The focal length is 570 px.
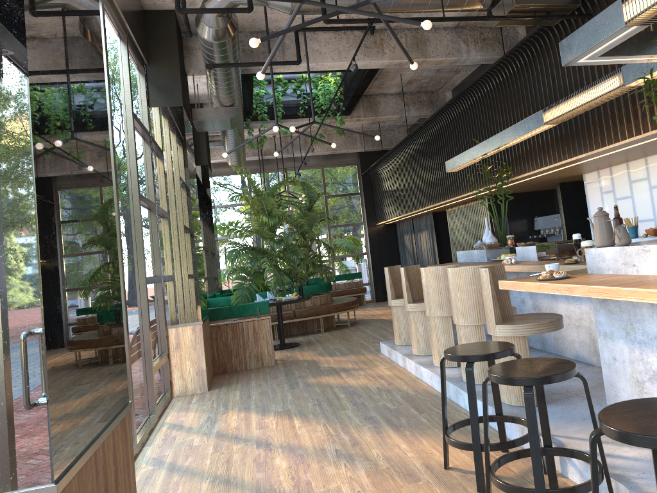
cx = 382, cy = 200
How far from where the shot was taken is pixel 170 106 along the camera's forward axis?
6.62 meters

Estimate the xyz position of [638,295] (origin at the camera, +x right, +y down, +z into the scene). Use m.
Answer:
(1.06, 0.39, 2.36)

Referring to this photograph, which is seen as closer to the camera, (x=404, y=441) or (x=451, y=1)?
(x=404, y=441)

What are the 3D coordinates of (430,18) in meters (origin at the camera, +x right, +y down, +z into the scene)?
(0.42, -1.60, 5.01)

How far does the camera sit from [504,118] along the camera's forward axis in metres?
7.39

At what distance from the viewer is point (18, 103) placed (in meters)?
1.72

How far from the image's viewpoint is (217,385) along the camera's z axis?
664 centimetres

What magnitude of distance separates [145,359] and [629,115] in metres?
4.95

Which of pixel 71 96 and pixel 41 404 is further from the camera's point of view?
pixel 71 96

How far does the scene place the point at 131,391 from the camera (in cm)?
439

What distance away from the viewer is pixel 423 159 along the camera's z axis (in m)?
10.9

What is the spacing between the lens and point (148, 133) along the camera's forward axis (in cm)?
640

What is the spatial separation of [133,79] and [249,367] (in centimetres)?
384

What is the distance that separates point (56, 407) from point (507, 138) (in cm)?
510

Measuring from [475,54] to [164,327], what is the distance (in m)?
5.57

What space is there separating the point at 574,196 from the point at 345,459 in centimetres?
600

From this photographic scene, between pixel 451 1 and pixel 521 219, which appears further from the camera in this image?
pixel 521 219

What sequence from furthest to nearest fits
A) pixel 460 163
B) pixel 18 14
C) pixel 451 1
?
pixel 460 163, pixel 451 1, pixel 18 14

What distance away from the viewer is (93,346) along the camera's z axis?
2137 mm

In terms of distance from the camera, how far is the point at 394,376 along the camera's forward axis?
6.02 metres

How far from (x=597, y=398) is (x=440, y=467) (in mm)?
1269

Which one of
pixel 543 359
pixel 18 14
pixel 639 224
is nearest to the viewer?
pixel 18 14

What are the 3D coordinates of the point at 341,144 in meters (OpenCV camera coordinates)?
(-1.07, -1.45, 14.59)
